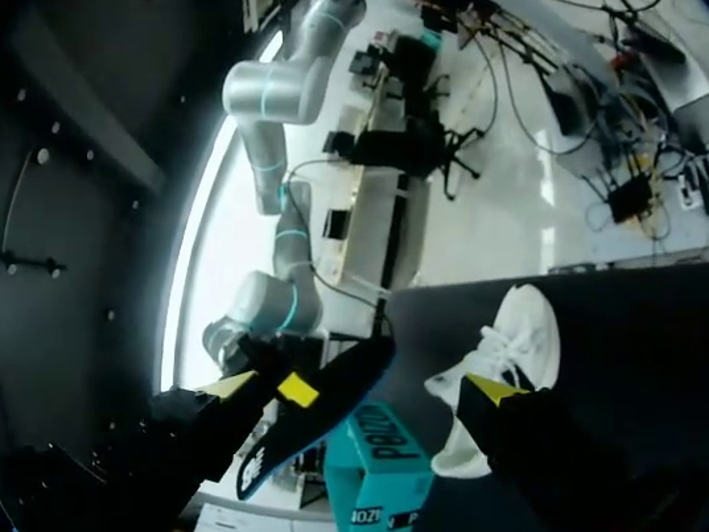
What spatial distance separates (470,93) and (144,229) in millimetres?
3834

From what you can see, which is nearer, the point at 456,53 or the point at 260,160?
the point at 260,160

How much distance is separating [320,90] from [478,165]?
1892 mm

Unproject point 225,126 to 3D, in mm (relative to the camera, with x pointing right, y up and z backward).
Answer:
(-1579, 1704, -2828)

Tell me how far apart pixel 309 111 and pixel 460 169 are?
2.139 meters

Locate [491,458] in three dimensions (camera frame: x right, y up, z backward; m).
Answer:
(0.042, -0.060, -0.063)

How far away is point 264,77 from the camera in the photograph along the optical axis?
1.262 feet

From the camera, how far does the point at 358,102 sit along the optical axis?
360.3cm

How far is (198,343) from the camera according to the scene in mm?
2946

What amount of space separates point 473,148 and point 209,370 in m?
3.697

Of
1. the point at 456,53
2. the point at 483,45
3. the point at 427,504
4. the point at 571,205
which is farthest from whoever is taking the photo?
the point at 456,53

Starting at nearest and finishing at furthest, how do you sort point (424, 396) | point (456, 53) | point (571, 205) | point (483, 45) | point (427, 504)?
point (427, 504) < point (424, 396) < point (571, 205) < point (483, 45) < point (456, 53)

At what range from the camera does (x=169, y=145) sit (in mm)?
2722

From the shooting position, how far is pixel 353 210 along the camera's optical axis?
9.275 feet

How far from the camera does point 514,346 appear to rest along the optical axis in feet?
0.947

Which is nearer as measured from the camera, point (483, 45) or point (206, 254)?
point (483, 45)

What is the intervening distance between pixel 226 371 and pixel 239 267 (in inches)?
117.30

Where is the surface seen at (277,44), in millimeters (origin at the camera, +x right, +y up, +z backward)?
(-1214, 3457, -3210)

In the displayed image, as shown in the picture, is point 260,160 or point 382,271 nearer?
point 260,160

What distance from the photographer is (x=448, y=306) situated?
0.615m

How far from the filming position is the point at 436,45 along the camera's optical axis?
10.558 feet

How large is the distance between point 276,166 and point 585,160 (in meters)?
1.003

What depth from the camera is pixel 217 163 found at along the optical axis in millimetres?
2935
